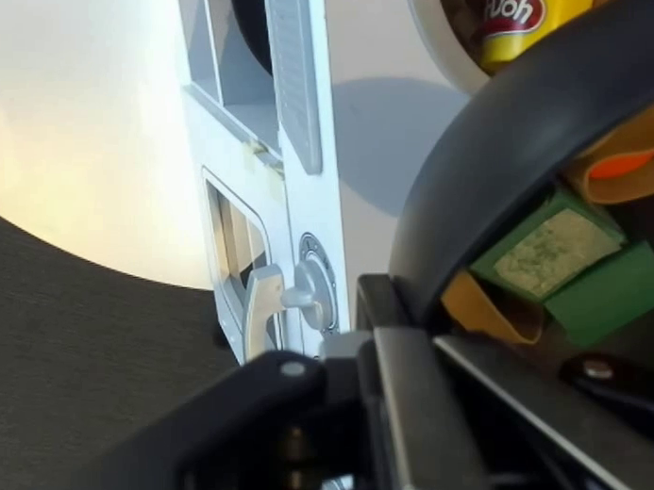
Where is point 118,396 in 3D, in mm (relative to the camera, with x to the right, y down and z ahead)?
(-503, 365, 1640)

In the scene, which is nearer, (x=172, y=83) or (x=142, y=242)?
(x=172, y=83)

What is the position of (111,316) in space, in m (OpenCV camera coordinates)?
(-0.493, 0.163, 1.555)

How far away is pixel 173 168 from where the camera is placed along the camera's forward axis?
70.1 cm

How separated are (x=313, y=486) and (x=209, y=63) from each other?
492 mm

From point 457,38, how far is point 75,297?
4.555 feet

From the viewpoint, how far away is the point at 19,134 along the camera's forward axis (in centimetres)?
63.5

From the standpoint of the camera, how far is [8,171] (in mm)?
643

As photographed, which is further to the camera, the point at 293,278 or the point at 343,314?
the point at 293,278

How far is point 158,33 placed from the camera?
2.115 ft

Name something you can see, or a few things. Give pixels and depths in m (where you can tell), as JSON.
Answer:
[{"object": "counter", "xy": [378, 25], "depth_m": 0.251}, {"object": "bowl", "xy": [537, 104], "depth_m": 0.130}, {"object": "green box", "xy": [552, 251]}]

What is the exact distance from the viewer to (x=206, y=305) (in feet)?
5.361

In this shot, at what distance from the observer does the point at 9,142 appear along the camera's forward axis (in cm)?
63.4

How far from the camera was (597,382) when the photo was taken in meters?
0.124

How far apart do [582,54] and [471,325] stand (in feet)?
0.240

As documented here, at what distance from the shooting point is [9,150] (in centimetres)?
63.6

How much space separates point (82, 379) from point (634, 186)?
1.591 meters

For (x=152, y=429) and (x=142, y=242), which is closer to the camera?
(x=152, y=429)
